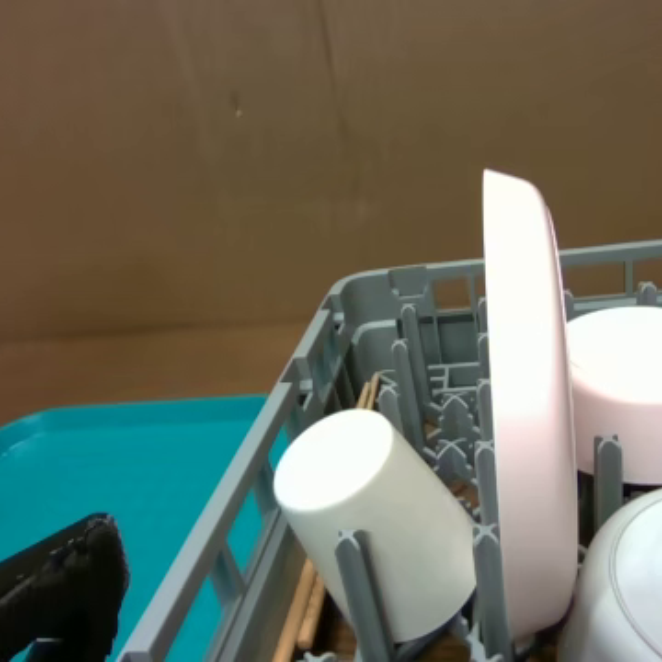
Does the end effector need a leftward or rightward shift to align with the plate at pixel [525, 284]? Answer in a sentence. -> From the hand's current position, the plate at pixel [525, 284] is to the right.
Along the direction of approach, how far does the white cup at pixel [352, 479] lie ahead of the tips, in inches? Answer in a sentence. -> The remaining forward travel before the fingers are even with the white cup at pixel [352, 479] is 4.7 inches.
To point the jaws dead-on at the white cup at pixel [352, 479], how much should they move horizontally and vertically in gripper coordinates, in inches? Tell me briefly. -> You'd move 0.9 inches to the left and 3.2 inches down.
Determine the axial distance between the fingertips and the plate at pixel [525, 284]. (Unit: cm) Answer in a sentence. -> Ignoring sideways offset, the plate at pixel [525, 284] is ahead of the fingertips along the gripper's axis by 9.1 centimetres.
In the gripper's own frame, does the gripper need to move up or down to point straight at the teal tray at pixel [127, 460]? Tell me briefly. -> It's down.
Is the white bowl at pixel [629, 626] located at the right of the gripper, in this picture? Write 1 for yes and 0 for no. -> 1
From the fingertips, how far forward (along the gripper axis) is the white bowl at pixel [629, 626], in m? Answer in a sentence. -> Only counting the approach direction, the white bowl at pixel [629, 626] is forward of the fingertip plane by 0.048 metres.
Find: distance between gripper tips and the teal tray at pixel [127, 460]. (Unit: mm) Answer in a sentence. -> Measured from the fingertips, the teal tray at pixel [127, 460] is 433 millimetres away.
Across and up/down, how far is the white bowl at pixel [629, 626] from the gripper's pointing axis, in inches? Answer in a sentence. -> It's 2.5 inches to the right and 3.0 inches down in the gripper's frame.
